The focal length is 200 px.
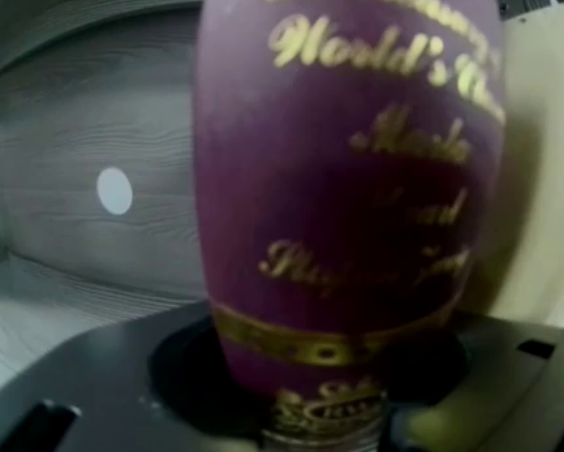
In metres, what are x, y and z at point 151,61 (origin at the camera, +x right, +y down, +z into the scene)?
(-0.121, -0.136, 0.123)

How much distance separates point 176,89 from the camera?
136 millimetres

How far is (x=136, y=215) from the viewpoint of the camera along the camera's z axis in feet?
0.59

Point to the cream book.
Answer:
(560, 162)

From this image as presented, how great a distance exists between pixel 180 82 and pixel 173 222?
126mm

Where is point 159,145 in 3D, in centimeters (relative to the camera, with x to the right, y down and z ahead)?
(-11.1, -6.8, 15.5)

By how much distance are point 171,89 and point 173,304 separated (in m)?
0.21

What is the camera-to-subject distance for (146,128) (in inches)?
5.85

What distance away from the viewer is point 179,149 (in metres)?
0.16

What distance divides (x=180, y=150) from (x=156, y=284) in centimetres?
15.1

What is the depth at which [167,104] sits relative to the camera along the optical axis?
141mm

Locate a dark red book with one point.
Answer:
(347, 138)

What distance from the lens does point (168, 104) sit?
0.14 metres

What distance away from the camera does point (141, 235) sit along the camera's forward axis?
189mm

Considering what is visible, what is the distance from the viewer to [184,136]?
0.15 meters

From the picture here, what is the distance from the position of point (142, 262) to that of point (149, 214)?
0.194ft
